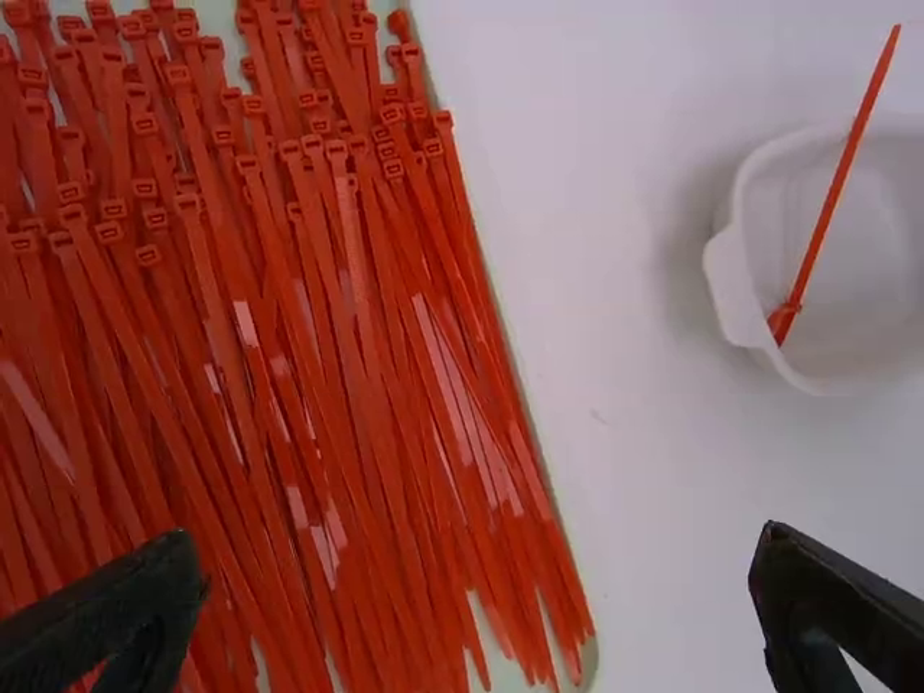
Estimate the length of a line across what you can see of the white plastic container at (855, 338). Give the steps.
Physical size ≈ 14.7 cm
Edges: (813, 127), (813, 393)
Apparent size = 393 − 127 = 266 px
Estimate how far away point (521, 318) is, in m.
0.29
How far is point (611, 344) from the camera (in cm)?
30.4
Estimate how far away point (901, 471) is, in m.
0.36
